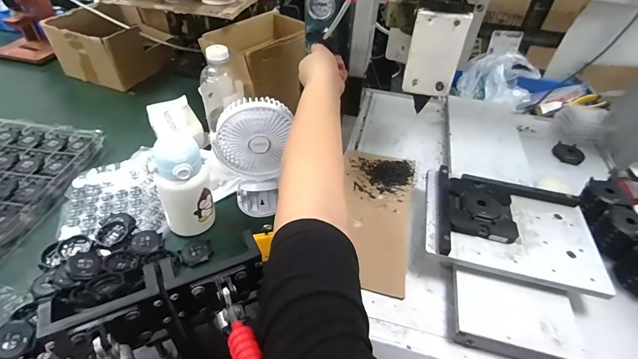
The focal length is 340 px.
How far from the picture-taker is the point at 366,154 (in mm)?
571

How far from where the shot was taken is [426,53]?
38.3 cm

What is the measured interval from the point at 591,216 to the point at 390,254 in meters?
0.293

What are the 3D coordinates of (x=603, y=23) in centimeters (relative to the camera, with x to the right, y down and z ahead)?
(84.9, -46.8, 101.1)

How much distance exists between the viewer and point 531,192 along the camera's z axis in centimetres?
46.2

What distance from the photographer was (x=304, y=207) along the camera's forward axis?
0.315m

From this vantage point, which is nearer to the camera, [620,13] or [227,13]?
[227,13]

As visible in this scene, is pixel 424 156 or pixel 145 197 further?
pixel 145 197

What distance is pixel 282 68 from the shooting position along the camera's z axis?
79.7 cm

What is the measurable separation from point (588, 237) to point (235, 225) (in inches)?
20.93

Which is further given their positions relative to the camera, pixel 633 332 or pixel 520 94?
pixel 520 94

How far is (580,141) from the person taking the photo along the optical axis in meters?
0.648

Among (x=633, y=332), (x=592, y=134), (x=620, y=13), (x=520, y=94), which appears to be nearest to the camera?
(x=633, y=332)

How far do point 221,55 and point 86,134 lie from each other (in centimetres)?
36.8

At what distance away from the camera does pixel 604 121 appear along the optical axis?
0.625 m

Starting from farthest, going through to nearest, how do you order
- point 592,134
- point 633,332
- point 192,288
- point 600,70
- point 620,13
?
point 600,70
point 620,13
point 592,134
point 633,332
point 192,288

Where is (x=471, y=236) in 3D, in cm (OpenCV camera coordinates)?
(18.3, 6.8, 40.6)

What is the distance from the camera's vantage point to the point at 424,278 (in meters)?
0.412

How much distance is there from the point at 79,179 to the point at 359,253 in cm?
58.3

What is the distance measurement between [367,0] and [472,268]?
0.415 metres

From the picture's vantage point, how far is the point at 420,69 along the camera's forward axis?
0.397m

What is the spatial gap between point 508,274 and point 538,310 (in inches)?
1.78

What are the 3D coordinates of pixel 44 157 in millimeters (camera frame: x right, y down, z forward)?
(-563, -44, 694)
